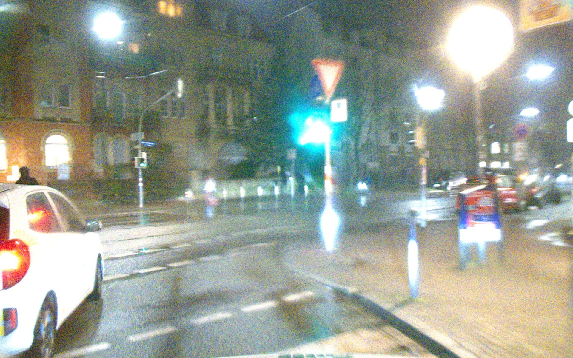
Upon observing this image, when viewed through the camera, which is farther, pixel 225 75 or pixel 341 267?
pixel 225 75

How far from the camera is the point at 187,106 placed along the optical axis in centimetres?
4054

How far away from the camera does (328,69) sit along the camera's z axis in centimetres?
1032

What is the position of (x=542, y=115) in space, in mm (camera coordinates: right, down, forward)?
(8964, -2057, 17219)

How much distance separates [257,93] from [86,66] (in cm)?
1649

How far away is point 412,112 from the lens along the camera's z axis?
66924mm

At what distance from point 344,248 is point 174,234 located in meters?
5.55

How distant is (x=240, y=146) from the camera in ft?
139

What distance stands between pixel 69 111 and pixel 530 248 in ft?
106

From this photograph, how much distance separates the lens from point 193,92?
40967 millimetres

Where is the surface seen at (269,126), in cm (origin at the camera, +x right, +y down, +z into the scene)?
(-180, -391, 3974)

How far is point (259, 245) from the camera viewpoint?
11.1 metres

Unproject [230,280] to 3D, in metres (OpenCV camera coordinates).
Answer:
(-0.94, 1.56, 7.54)

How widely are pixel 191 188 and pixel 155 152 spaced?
4.29m

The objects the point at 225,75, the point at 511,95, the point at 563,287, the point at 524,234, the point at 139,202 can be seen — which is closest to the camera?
the point at 563,287

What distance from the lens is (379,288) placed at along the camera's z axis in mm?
6616

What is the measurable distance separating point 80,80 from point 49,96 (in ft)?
19.3

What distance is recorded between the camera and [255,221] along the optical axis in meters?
17.6

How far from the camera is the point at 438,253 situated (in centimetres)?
916

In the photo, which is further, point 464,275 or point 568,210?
point 568,210

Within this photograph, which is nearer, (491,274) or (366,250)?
(491,274)

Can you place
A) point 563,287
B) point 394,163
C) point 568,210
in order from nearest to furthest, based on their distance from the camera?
1. point 563,287
2. point 568,210
3. point 394,163

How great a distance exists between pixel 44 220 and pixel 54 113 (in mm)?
31954
